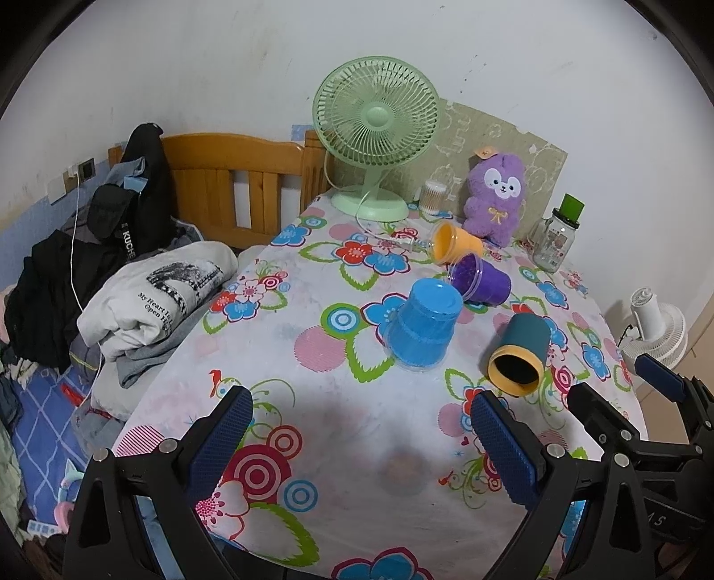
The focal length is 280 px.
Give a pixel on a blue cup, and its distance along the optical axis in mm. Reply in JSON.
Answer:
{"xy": [423, 323], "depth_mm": 249}

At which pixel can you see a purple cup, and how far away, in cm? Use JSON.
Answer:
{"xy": [481, 280], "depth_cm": 33.4}

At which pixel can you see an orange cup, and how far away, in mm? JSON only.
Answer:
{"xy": [455, 243], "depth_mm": 402}

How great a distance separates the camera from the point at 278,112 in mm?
545

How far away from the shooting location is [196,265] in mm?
503

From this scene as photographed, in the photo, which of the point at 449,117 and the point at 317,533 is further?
the point at 449,117

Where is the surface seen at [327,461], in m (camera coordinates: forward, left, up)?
(0.203, 0.027, -0.125)

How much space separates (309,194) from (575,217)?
642mm

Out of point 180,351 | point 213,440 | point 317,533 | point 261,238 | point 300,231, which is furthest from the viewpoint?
point 261,238

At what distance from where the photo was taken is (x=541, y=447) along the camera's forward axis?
0.07 meters

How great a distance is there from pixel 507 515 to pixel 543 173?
0.70 m

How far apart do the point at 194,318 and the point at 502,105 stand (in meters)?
0.80

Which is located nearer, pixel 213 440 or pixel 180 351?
pixel 213 440

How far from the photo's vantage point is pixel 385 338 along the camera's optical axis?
31.3 cm

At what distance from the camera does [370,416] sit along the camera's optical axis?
24.0cm

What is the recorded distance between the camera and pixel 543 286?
47.3 cm

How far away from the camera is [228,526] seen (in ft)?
0.47

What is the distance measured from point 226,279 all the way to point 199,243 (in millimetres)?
151

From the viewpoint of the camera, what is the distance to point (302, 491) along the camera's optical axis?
180 mm

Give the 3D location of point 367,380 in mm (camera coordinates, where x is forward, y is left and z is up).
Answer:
(268, -8, -70)
